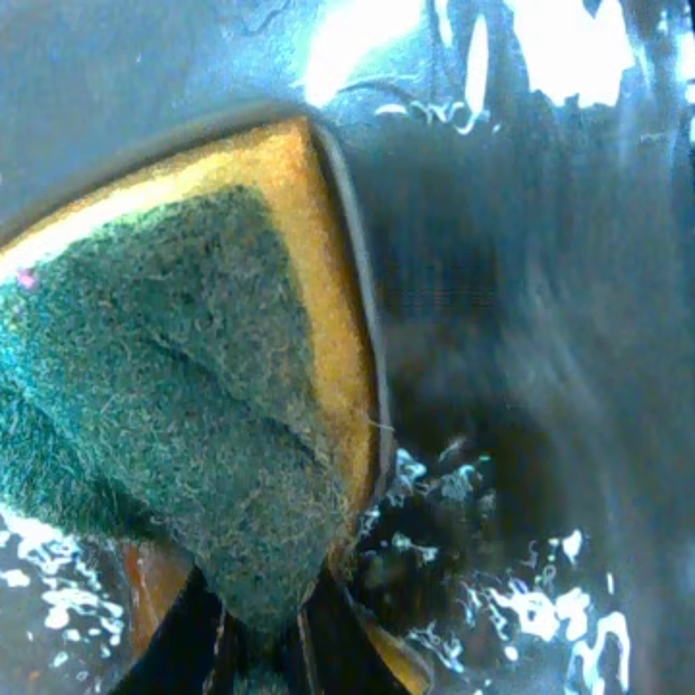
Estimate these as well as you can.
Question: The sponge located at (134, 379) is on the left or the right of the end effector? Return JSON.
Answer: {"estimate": "left"}

